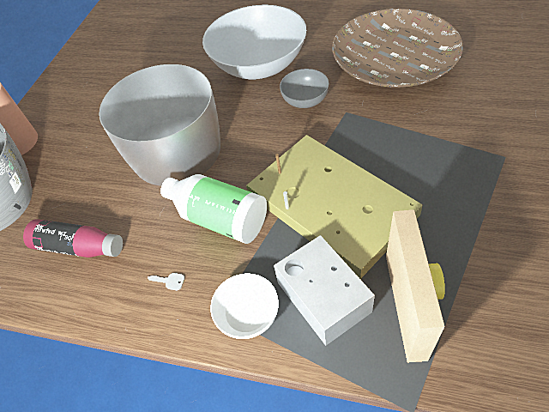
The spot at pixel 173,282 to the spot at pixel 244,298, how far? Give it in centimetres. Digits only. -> 10
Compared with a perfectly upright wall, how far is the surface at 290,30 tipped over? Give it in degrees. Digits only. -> 33
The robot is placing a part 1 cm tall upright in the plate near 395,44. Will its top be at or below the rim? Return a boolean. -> True
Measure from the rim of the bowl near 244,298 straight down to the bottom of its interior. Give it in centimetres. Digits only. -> 2
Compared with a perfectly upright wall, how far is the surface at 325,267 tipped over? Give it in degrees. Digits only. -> 90
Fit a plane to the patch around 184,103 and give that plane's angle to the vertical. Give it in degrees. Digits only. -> 7
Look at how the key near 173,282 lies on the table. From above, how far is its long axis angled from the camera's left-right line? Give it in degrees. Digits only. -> 13
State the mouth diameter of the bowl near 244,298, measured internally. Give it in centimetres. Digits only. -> 8
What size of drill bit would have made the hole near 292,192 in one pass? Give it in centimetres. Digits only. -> 2
